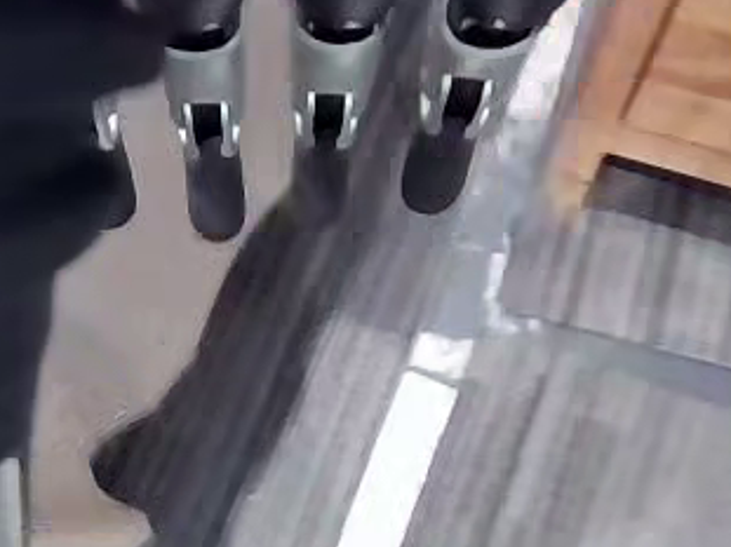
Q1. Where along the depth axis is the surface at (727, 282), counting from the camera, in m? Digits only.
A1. 0.811

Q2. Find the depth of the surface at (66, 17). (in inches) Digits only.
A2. 2.6

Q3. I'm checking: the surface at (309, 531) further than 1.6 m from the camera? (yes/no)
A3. No.

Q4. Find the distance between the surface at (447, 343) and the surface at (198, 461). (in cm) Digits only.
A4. 27.5

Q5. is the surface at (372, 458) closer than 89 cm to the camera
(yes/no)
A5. Yes.

